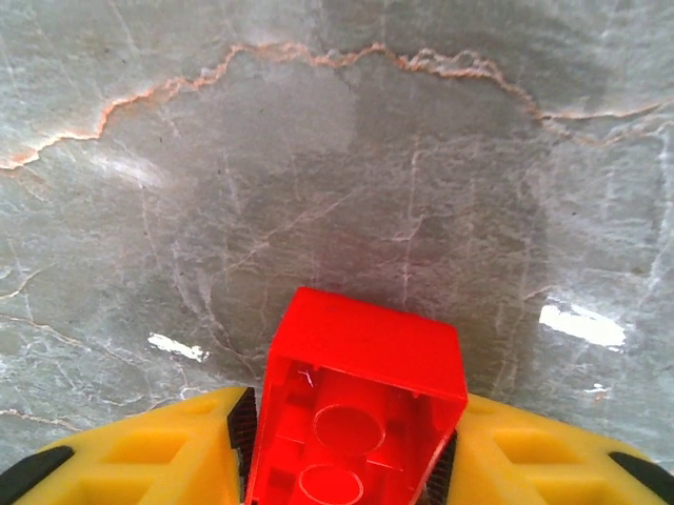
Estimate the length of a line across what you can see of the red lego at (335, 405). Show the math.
Physical span ≈ 3.3 cm
Opposite edges: (263, 394), (455, 424)
Apparent span = sqrt((455 - 263)^2 + (424 - 394)^2) = 194 px
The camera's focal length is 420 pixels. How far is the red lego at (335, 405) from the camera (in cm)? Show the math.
Distance = focal length * physical span / apparent span = 420 * 3.3 / 194 = 7.1 cm
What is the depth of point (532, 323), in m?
0.082
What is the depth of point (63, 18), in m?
0.070
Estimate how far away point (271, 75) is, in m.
0.069
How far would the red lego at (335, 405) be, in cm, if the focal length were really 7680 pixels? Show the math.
Distance = focal length * physical span / apparent span = 7680 * 3.3 / 194 = 130.6 cm
